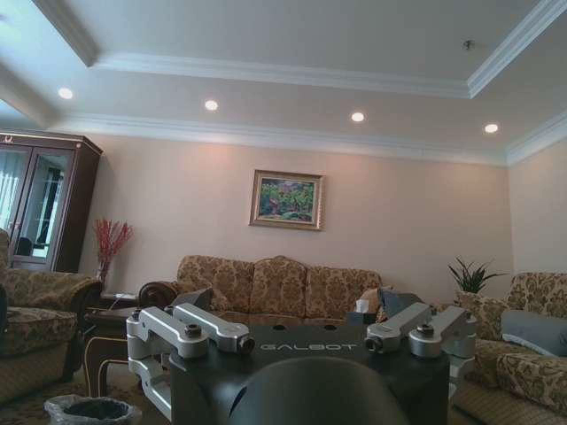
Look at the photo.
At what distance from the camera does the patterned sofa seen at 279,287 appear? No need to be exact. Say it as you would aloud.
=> eleven feet
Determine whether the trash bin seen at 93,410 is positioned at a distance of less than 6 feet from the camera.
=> yes
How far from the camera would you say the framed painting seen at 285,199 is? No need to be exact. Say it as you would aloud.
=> thirteen feet
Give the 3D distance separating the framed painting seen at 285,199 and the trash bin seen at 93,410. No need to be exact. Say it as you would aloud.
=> ten feet
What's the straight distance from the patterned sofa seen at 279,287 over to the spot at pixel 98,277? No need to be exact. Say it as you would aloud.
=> six feet
